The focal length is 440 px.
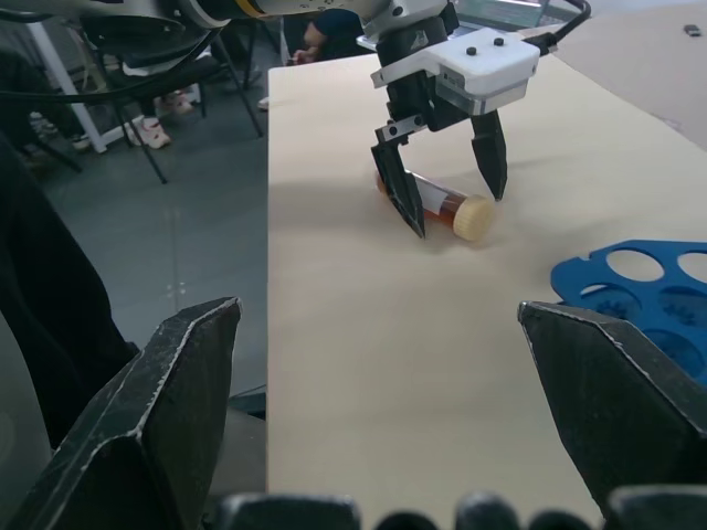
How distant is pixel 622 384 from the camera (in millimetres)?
67

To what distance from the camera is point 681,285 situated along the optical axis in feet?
0.750

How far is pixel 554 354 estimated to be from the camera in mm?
87

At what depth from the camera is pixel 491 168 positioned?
326 mm

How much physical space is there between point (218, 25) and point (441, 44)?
15.7cm

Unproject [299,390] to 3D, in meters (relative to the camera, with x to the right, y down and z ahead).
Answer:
(-0.027, 0.071, 0.244)

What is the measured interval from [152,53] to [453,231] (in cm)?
26.3

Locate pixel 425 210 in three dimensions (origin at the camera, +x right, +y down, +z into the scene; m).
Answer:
(0.060, -0.041, 0.334)

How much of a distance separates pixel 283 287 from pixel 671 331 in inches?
8.87

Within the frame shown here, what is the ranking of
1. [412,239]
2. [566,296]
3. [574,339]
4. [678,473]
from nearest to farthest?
1. [678,473]
2. [574,339]
3. [566,296]
4. [412,239]

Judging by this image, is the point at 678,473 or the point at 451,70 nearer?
the point at 678,473

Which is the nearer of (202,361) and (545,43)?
(202,361)

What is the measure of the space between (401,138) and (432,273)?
0.097 m

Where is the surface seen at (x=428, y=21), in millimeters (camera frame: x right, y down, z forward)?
(53, -159, 282)

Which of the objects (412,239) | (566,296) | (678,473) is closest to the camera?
(678,473)

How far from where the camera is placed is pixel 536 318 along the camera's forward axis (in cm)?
9.4

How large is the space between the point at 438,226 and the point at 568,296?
120 millimetres

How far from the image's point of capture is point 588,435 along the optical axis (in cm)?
7.6

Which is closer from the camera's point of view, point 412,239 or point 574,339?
point 574,339

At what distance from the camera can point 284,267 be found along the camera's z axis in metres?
0.321

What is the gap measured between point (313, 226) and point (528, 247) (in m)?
0.163

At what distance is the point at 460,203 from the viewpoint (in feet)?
1.020

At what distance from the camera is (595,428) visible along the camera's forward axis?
74 mm
